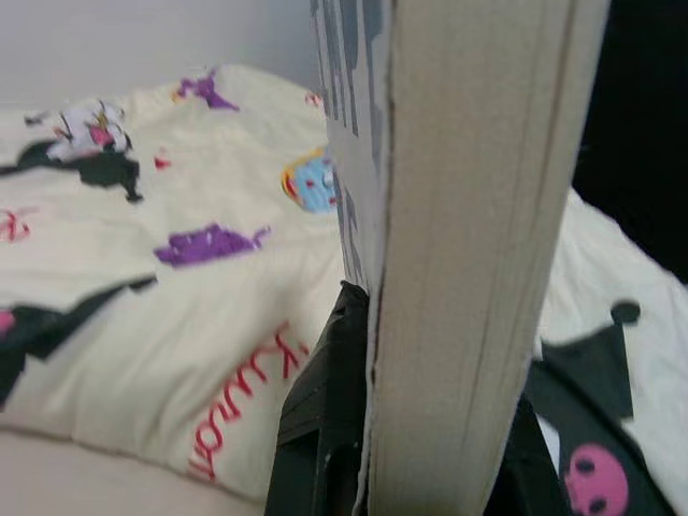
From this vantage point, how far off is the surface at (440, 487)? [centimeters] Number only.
6.4
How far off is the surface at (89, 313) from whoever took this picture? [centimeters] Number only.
28.5
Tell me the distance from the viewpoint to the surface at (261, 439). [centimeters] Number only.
27.4
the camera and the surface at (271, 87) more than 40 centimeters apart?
Yes
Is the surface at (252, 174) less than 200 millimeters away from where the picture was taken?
No
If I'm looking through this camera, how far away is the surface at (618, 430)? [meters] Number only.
0.254
